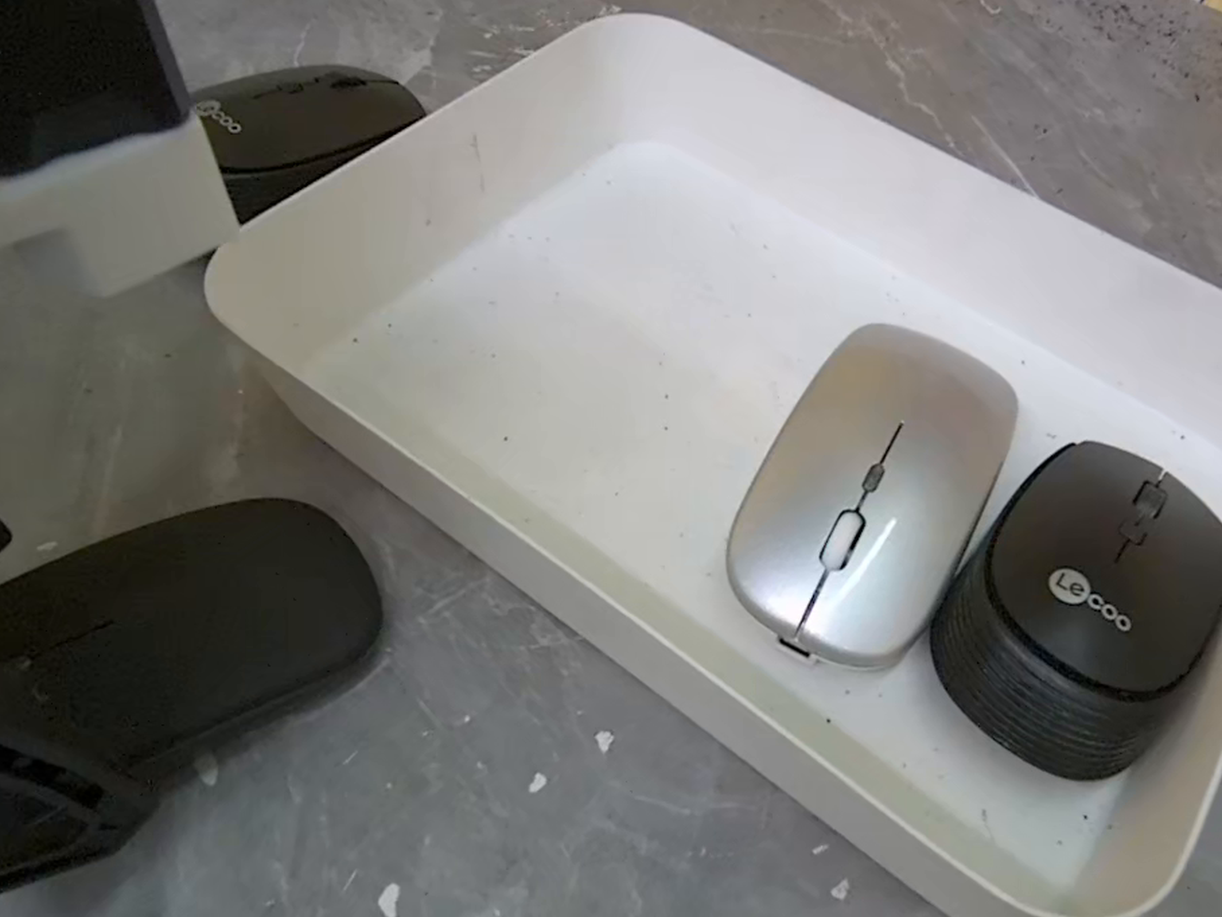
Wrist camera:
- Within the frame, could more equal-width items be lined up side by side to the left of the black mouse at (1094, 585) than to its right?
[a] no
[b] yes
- b
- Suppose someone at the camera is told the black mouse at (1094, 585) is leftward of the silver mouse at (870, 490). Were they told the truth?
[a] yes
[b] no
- b
